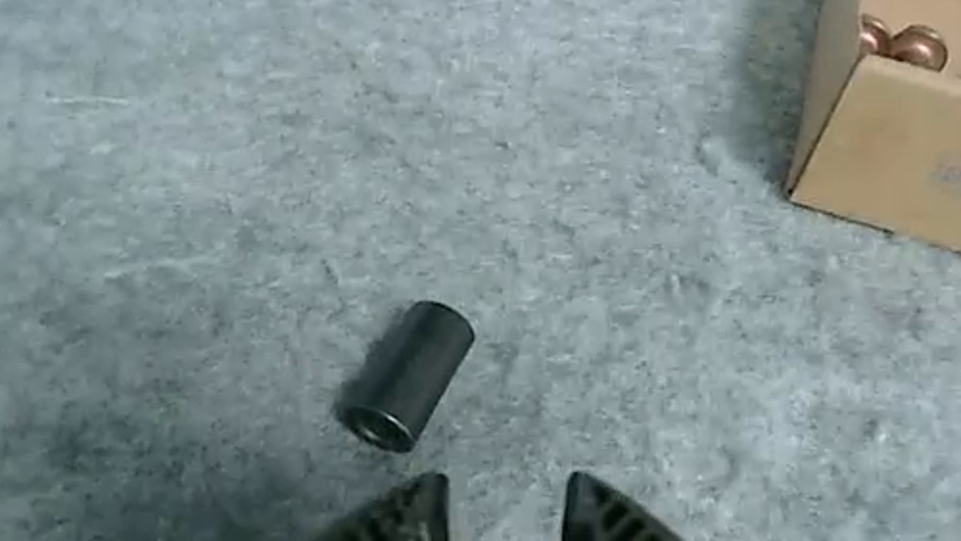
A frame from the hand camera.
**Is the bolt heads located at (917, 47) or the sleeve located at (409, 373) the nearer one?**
sleeve

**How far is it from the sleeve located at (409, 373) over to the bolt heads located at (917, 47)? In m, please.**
0.211

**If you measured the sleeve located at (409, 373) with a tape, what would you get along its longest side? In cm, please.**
3.8

